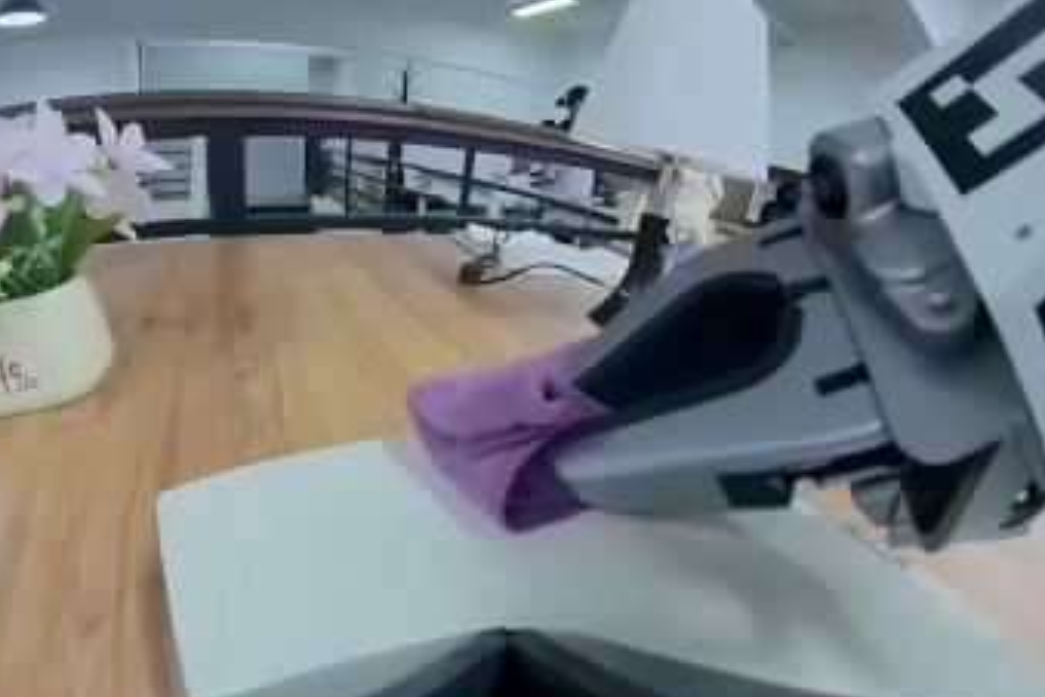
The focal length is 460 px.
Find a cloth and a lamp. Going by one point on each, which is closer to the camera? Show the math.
Cloth: pixel (488, 427), depth ≈ 15.4 cm
Lamp: pixel (679, 87), depth ≈ 37.3 cm
Comparison: 15.4 < 37.3
Closer to the camera: cloth
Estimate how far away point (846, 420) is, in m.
0.093
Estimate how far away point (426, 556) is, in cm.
14.0
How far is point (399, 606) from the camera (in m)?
0.125
